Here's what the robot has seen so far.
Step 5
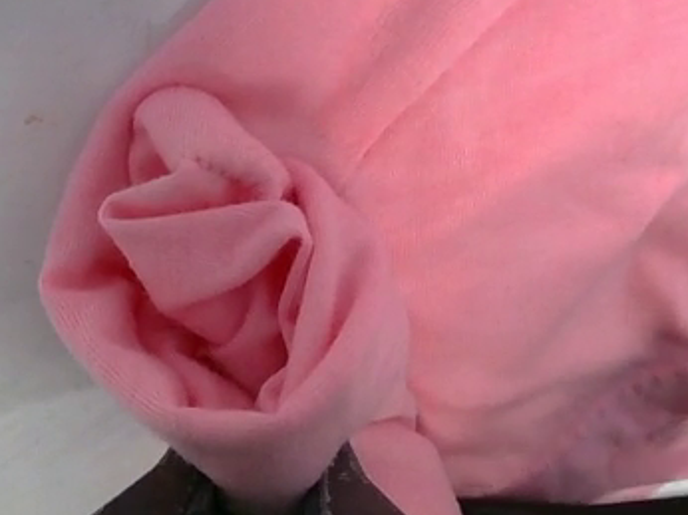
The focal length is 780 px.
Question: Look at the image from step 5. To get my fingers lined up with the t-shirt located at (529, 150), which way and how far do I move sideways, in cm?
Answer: 4.9cm to the right or so.

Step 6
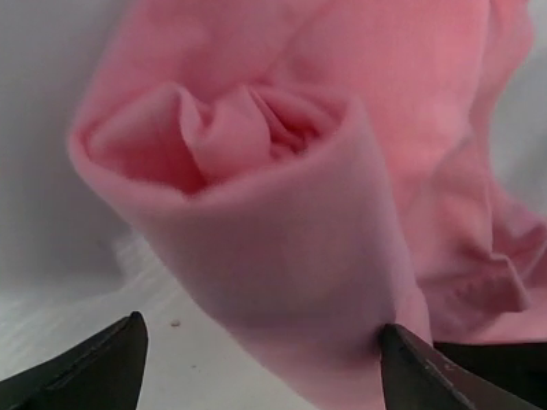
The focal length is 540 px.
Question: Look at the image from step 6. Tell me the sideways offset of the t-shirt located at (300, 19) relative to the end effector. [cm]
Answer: Something like 0.9cm to the right.

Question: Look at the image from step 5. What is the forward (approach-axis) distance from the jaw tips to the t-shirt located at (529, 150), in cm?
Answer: 4.3cm in the pointing direction.

